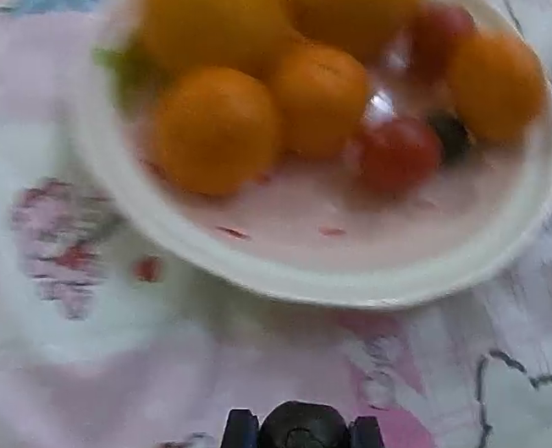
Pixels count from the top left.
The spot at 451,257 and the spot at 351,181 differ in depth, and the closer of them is the spot at 451,257.
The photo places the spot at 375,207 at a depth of 19.7 cm.
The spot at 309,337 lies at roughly 17.3 cm from the camera.
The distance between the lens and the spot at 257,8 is 18.0 cm.
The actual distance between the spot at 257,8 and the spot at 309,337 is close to 12.0 cm.
